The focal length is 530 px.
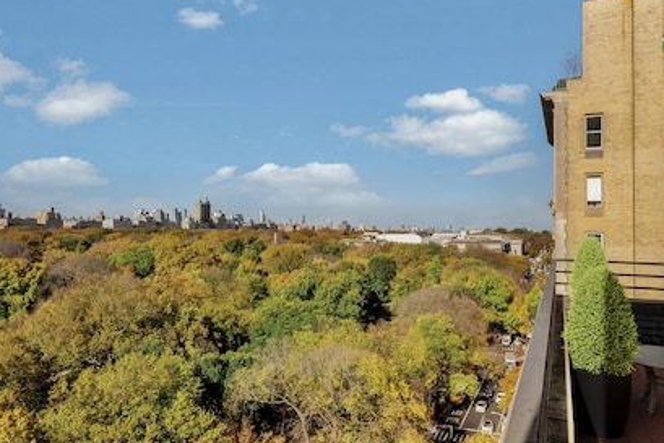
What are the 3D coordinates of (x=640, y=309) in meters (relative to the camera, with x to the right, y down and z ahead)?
(4.64, 1.33, 8.20)

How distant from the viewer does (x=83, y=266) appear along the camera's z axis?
1796 inches

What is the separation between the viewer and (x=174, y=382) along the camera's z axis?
19.8 meters

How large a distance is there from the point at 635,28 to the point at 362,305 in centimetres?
2714

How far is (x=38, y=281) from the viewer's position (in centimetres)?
4185

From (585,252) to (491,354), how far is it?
29.9m

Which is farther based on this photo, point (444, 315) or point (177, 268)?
point (177, 268)

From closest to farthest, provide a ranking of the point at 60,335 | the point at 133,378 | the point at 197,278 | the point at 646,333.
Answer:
the point at 646,333
the point at 133,378
the point at 60,335
the point at 197,278

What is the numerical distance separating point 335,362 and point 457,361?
36.6 ft

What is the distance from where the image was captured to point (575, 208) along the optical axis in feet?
51.0

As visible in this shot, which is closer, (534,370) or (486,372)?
(534,370)

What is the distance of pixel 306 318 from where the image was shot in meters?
31.0

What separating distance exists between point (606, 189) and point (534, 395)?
47.6ft

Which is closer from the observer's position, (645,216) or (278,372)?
(645,216)

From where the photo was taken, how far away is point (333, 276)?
145 ft

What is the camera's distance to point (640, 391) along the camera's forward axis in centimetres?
573

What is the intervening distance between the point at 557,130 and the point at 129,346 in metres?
20.5

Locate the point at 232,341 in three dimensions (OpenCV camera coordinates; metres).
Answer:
(-5.88, 7.12, 31.19)

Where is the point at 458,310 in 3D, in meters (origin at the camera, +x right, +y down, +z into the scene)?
(8.08, 5.77, 34.50)

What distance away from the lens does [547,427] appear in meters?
3.39

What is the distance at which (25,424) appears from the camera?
1438cm

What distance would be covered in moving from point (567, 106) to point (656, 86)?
7.20ft

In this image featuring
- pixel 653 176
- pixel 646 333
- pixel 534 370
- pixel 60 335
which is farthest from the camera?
pixel 60 335
